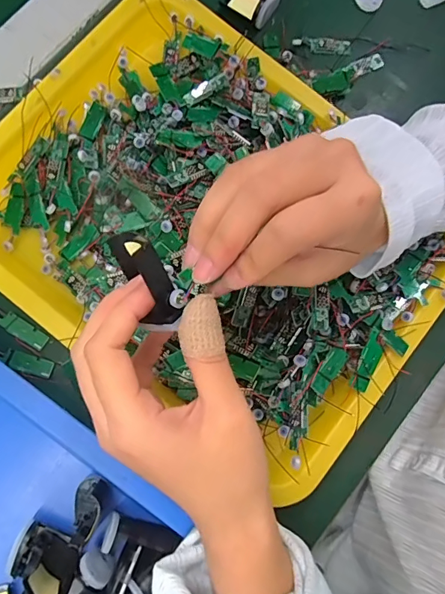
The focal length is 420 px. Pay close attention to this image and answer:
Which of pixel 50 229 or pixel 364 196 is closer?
pixel 364 196

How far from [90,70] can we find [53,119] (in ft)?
0.164

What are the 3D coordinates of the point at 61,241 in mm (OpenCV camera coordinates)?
(-121, -41, 310)

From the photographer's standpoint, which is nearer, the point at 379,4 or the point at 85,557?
the point at 85,557

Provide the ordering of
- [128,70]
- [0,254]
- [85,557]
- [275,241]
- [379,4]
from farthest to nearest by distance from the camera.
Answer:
[379,4] > [128,70] > [0,254] > [85,557] > [275,241]

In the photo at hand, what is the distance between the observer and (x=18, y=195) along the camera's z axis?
0.312m

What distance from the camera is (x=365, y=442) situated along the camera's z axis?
0.315 m

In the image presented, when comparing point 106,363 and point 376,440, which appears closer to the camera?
point 106,363

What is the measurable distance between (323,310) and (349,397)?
0.212 feet

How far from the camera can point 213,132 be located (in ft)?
1.024

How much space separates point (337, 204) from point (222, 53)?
0.217 metres

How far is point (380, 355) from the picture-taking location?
0.960ft

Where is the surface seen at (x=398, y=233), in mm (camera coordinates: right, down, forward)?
(98, -35, 240)

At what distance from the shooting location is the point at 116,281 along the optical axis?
0.304 meters

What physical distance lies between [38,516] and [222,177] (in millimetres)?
262

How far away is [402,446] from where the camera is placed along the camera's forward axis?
12.66 inches

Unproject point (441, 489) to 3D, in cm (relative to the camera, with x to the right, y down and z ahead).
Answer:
(13.4, 11.8, 26.3)

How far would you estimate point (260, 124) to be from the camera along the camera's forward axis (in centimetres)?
30.0

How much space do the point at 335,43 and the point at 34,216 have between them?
0.957 feet

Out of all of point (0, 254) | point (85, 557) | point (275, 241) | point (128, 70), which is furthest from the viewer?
point (128, 70)

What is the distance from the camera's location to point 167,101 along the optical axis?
32.1 centimetres

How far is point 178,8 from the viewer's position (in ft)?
1.080

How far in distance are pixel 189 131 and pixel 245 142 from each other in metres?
0.044
